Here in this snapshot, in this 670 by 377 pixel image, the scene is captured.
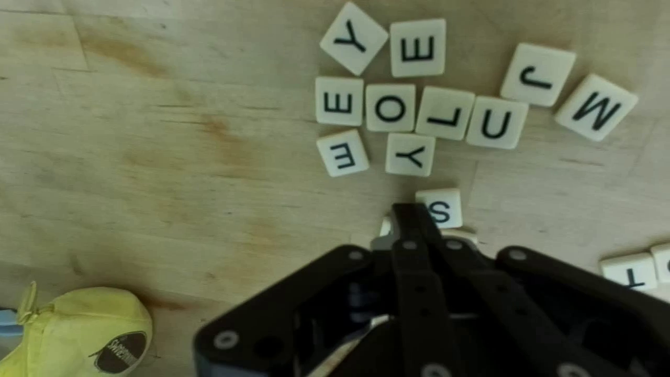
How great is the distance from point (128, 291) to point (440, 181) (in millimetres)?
199

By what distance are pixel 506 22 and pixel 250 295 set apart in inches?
7.59

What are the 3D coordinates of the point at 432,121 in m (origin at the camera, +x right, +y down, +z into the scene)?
(0.036, -0.027, 0.148)

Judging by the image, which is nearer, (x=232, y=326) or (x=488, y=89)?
(x=232, y=326)

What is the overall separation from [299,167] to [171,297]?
142 millimetres

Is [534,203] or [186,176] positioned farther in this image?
[186,176]

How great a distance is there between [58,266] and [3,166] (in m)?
0.076

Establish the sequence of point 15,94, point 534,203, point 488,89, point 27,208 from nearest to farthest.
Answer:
point 488,89 < point 534,203 < point 15,94 < point 27,208

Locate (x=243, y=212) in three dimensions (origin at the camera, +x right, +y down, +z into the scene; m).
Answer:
(-0.049, 0.011, 0.198)

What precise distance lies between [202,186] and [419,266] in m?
0.126

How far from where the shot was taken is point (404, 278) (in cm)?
10.1

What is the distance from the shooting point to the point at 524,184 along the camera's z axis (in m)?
0.158

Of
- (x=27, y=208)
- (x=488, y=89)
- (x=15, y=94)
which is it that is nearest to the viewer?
(x=488, y=89)

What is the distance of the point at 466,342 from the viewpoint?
0.286ft

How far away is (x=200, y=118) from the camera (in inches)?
6.82

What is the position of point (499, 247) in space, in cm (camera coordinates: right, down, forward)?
(7.4, 2.7, 17.7)

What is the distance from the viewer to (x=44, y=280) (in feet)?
0.886

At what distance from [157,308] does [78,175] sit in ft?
0.340

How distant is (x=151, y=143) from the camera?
187 mm

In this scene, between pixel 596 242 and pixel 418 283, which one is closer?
pixel 418 283

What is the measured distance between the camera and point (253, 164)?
18.1cm

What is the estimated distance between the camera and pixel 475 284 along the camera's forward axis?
99 mm

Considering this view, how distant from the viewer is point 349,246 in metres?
0.123
